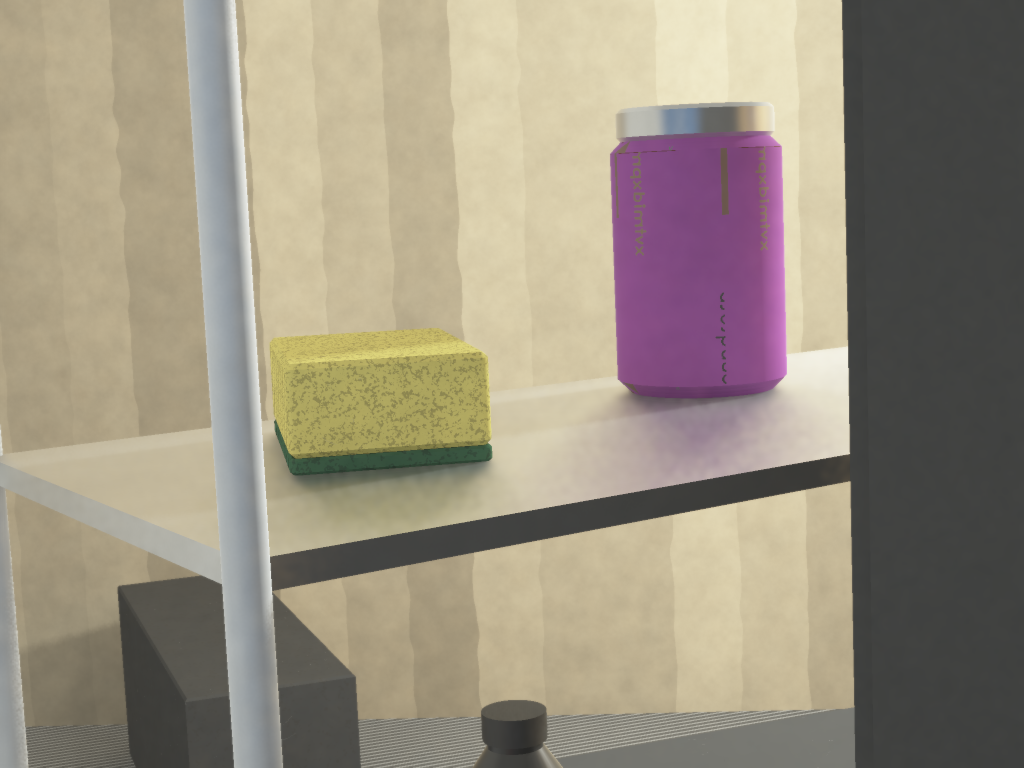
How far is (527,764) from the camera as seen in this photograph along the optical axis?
29.01 inches

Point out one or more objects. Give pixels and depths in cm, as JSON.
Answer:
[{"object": "sponge", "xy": [379, 400], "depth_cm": 58.8}]

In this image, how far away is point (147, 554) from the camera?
355.5 cm

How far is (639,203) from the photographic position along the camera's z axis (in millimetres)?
736

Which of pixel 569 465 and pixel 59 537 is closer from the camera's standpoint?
pixel 569 465

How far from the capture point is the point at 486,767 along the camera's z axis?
0.74 m

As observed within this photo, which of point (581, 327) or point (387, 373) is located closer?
point (387, 373)

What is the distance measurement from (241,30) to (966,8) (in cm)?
320.5

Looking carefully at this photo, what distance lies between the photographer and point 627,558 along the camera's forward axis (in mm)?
3491

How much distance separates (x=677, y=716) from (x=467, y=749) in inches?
18.45

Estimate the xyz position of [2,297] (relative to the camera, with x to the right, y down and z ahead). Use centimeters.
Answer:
(-108.6, -18.4, 350.3)

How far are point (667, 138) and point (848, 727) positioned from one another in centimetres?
61.3

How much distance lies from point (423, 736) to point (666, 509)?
3.00m

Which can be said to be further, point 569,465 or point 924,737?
point 569,465

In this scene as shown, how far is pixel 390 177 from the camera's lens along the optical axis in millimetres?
3420

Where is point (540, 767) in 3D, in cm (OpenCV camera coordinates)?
(1.3, 17.2, 73.9)

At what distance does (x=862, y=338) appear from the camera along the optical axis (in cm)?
36.3

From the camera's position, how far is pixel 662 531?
3.48 m
